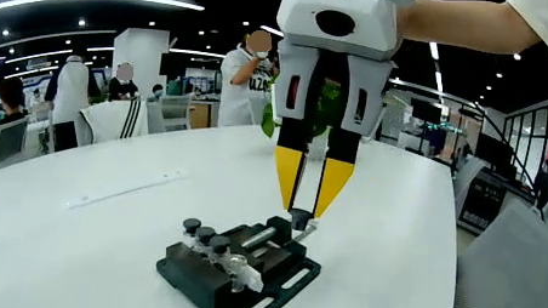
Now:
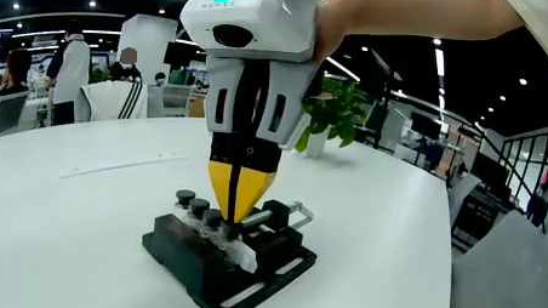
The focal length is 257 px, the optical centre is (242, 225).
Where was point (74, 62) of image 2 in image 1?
[72, 82]
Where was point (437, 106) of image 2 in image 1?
[435, 89]
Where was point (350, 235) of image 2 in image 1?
[355, 240]
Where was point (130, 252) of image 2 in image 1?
[146, 280]
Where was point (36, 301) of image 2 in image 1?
out of view
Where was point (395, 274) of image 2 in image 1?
[400, 276]
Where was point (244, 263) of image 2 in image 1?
[251, 283]
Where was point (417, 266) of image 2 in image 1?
[422, 264]
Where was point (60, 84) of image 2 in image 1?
[58, 106]
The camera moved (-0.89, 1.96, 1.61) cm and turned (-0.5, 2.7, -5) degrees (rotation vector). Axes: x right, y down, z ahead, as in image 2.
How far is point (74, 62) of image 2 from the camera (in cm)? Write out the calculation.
Match in image 1: (72, 82)
Lens distortion: too large to triangulate
Depth by eye ~ 136.4 cm
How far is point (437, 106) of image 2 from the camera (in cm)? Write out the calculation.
Match in image 1: (435, 89)
Lens distortion: too large to triangulate
Depth by eye ~ 411.4 cm
